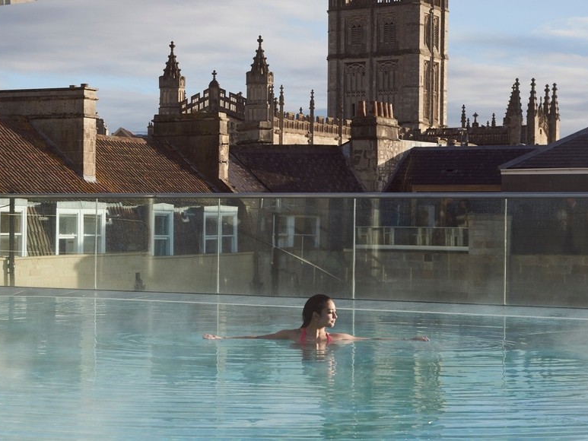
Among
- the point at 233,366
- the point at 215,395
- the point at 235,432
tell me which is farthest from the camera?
the point at 233,366

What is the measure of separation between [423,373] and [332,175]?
56700mm

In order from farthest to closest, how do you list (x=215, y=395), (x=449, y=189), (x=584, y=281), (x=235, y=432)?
1. (x=449, y=189)
2. (x=584, y=281)
3. (x=215, y=395)
4. (x=235, y=432)

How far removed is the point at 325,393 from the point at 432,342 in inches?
148

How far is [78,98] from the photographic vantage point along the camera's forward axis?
140 feet

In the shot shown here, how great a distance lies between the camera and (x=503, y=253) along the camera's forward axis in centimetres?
1664

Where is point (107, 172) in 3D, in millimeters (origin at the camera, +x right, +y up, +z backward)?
(-6678, 1735, -44237)

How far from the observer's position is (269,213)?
17.9m

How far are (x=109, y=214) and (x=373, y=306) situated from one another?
473 cm

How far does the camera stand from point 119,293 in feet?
57.9

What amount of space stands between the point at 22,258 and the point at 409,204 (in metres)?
6.18

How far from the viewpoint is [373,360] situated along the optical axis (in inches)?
404

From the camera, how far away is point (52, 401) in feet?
24.4

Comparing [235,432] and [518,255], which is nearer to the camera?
[235,432]

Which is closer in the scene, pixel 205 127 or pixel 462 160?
pixel 205 127

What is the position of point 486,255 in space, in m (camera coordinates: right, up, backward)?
(2.54, -0.47, -16.70)

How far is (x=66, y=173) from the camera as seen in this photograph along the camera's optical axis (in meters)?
41.3

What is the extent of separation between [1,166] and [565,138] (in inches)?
1084

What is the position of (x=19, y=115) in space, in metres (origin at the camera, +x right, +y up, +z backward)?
(-9.85, 3.79, -44.05)

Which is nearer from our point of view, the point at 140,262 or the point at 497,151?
the point at 140,262

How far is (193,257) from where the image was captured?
18.1 m

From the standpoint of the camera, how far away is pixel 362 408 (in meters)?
7.48

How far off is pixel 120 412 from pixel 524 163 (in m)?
51.4
